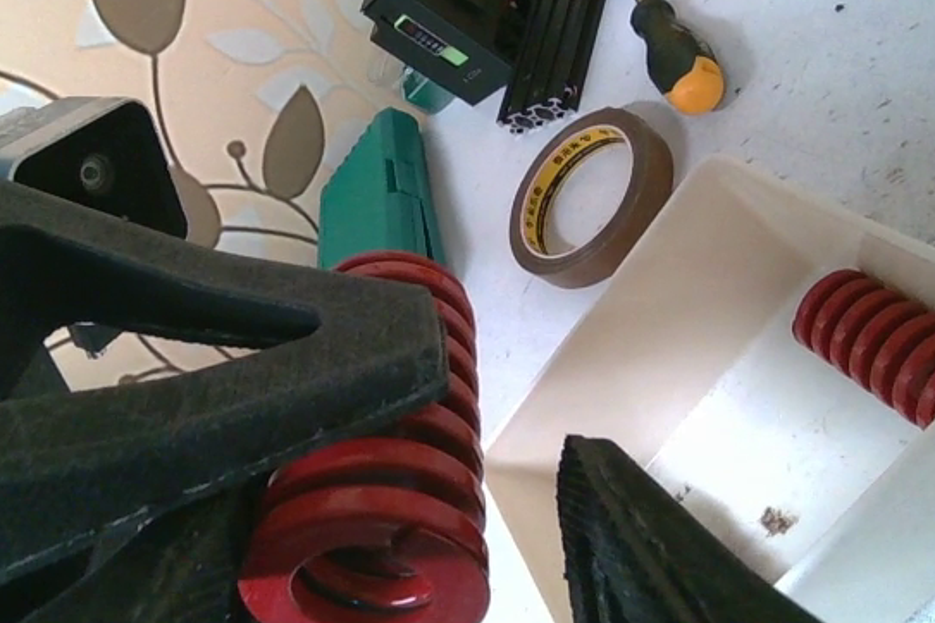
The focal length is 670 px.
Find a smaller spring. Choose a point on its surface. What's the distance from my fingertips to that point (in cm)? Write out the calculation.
Where the fingertips would meet: pixel (404, 477), depth ~ 9.6 cm
Smaller spring: pixel (882, 339), depth ~ 19.3 cm
Forward = object depth - fingertip depth = 19.3 - 9.6 = 9.7 cm
Right of the fingertips ~ 14.0 cm
Down from the fingertips ~ -0.6 cm
Distance = sqrt(forward**2 + right**2 + down**2) = sqrt(9.7**2 + 14.0**2 + (-0.6)**2) = 17.0 cm
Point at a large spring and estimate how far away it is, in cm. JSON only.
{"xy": [377, 584], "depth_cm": 8.6}
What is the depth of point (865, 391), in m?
0.216
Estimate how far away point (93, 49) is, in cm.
55.9
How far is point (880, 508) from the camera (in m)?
0.146
